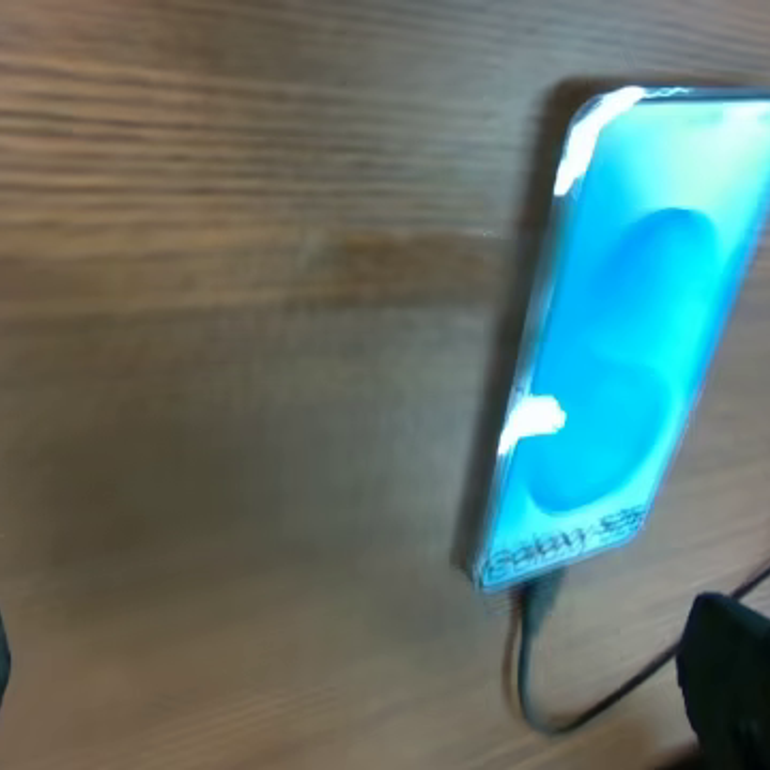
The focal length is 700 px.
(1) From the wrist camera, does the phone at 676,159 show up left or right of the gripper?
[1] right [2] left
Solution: 1
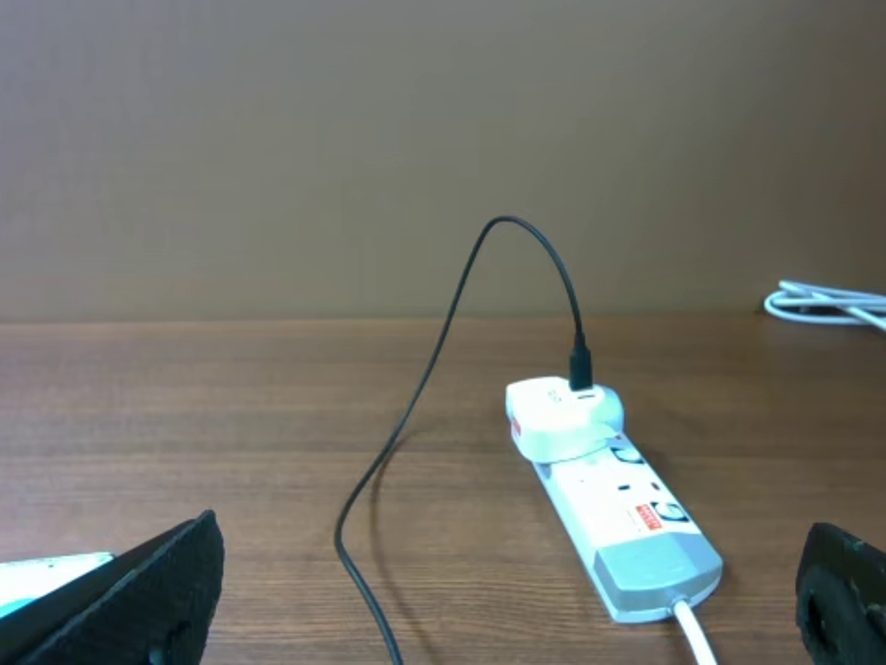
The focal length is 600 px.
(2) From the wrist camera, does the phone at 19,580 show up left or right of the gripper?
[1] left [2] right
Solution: 1
